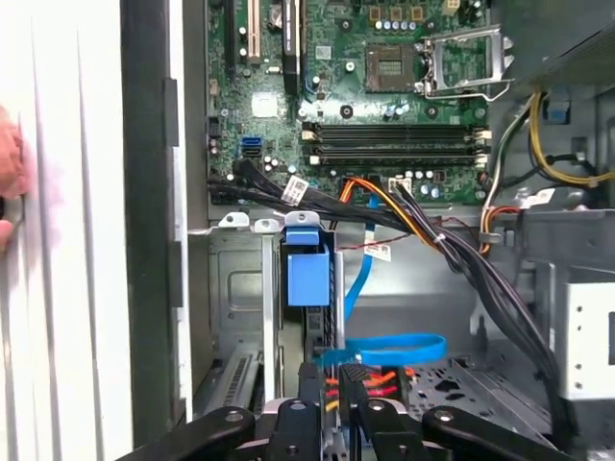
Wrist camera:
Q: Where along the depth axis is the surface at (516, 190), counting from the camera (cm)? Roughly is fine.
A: 35
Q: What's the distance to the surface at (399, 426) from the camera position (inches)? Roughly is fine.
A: 4
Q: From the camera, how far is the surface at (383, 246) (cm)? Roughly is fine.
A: 30
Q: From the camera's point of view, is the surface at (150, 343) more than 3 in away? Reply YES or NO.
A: YES
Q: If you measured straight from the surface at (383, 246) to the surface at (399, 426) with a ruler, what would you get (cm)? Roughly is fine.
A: 20
